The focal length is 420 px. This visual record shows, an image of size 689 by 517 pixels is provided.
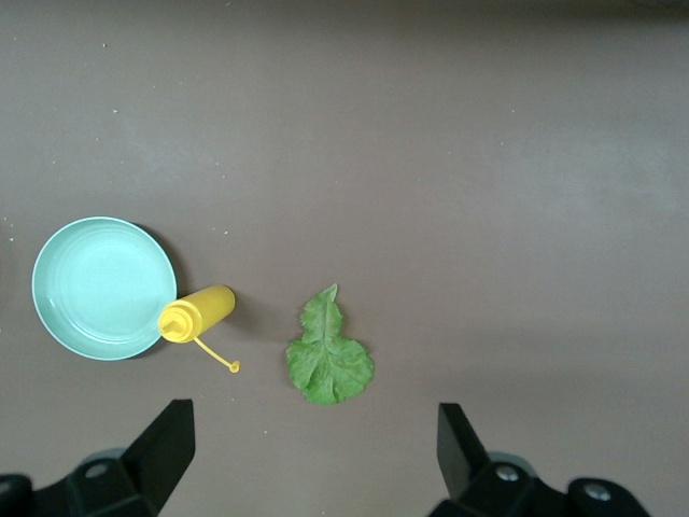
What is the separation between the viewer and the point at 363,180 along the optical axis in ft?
1.884

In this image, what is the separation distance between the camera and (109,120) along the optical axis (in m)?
0.569

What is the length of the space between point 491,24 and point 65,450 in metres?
0.860

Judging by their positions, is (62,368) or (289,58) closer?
(289,58)

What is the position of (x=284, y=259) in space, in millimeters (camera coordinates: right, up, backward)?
(-87, 2, -585)

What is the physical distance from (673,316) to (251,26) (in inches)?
28.10

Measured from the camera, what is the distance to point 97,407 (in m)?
0.607

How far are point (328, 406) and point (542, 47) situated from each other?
0.579 m

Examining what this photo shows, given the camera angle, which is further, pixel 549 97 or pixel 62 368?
pixel 62 368

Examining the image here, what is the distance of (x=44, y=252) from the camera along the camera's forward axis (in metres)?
0.561

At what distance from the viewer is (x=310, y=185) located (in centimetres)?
57.5

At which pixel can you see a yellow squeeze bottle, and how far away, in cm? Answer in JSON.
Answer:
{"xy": [197, 313], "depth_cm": 45.3}

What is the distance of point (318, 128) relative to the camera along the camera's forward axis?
0.568m

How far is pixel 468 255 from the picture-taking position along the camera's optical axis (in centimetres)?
58.3

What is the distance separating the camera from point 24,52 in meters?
0.561

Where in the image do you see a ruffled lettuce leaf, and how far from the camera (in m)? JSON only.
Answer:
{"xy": [329, 355], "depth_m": 0.585}

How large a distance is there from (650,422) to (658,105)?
45.1cm

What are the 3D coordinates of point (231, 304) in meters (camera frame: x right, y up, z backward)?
(-0.155, -0.059, -0.562)
